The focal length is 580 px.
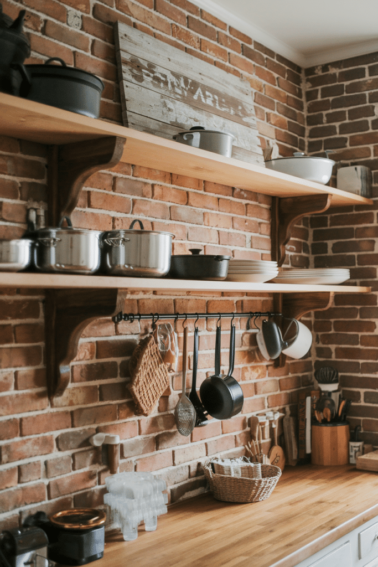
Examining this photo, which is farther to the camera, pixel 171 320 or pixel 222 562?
pixel 171 320

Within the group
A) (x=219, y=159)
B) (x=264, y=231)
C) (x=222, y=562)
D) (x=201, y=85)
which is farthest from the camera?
(x=264, y=231)

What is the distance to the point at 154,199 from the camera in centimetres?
218

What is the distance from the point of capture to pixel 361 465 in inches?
107

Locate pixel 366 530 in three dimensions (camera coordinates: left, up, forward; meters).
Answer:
(-0.66, -0.92, 2.15)

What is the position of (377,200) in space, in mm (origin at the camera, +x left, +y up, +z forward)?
(-964, 423, 2951)

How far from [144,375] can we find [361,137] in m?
1.80

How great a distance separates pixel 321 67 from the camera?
3127 mm

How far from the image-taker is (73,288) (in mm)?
1693

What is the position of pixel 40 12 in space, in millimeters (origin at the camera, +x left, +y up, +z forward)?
(462, 843, 1799)

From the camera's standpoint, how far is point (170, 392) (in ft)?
7.29

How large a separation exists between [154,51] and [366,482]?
6.50 feet

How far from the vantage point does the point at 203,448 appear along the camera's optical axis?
2.38 metres

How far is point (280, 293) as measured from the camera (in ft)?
9.17

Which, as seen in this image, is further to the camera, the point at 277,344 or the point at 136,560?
the point at 277,344

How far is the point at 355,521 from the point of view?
2064 millimetres

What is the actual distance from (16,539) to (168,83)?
5.32ft

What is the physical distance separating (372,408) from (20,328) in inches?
76.3

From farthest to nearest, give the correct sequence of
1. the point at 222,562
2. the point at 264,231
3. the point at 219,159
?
the point at 264,231, the point at 219,159, the point at 222,562

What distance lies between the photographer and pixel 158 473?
217 centimetres

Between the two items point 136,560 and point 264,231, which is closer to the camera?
point 136,560

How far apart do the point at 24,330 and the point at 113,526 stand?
758mm

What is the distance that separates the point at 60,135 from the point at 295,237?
169cm
